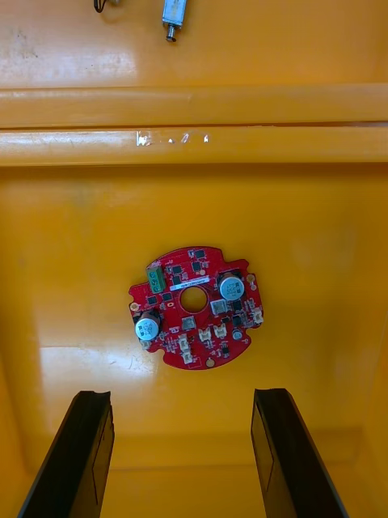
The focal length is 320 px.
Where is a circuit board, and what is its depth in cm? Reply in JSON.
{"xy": [194, 305], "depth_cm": 22.7}
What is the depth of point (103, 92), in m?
0.131
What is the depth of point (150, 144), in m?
0.138
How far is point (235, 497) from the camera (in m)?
0.270
